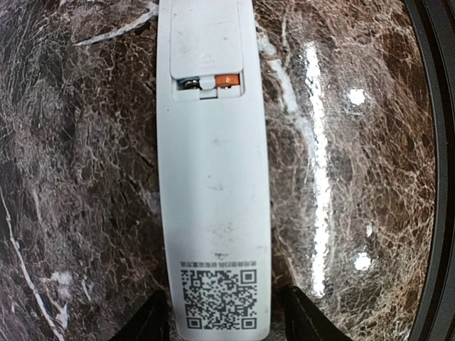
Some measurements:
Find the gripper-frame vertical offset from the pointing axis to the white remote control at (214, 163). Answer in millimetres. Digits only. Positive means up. 59
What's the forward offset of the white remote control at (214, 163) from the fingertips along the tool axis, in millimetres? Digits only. 7
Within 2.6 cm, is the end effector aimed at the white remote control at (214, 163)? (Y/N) N.
